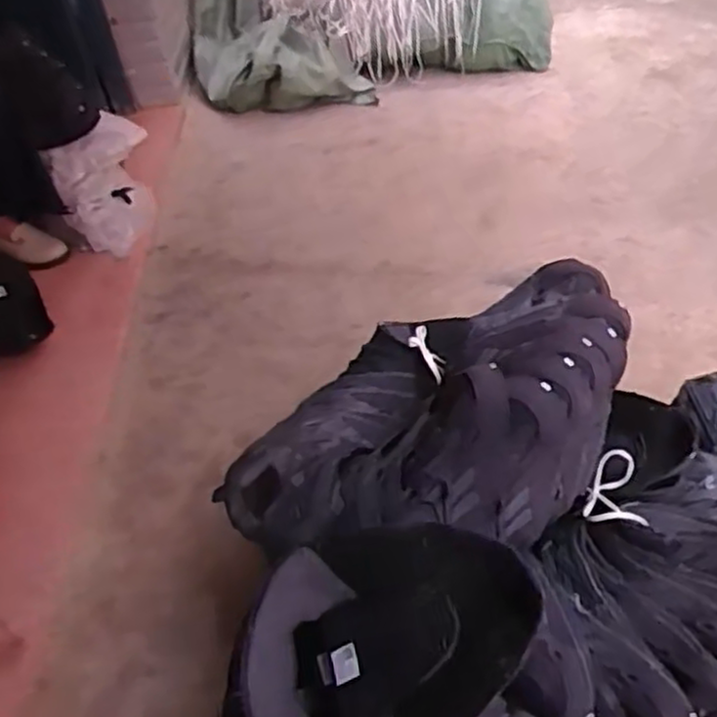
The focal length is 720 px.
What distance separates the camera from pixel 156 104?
95.55 inches

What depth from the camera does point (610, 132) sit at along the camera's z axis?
87.16 inches

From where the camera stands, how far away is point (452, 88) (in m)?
2.47

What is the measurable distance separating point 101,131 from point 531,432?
1.30 m

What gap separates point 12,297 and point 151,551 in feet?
2.40

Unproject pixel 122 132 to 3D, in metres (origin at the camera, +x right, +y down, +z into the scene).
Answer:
(-0.534, -0.512, 1.649)

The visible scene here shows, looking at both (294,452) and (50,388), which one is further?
(50,388)

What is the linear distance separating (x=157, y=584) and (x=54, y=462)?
13.63 inches

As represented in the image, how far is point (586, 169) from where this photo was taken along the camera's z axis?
2.05m

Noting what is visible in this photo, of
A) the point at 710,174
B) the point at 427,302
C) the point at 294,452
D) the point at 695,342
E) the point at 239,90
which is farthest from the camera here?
the point at 239,90

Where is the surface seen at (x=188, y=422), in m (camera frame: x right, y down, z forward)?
(-0.314, 0.118, 1.342)

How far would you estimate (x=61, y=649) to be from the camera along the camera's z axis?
98.3 centimetres

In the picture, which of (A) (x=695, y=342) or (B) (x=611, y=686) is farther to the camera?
(A) (x=695, y=342)

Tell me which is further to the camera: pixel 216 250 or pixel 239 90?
pixel 239 90

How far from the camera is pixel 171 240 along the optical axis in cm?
177.8

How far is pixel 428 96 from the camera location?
7.994 ft

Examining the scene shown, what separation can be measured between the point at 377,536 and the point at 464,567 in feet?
0.23

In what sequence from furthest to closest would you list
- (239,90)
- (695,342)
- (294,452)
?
(239,90) > (695,342) > (294,452)

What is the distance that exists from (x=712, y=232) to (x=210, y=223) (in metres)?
1.21

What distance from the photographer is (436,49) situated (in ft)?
8.11

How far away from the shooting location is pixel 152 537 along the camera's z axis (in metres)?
1.14

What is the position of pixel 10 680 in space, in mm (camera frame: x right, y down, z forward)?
(-452, 418, 956)

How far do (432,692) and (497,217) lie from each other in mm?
1413
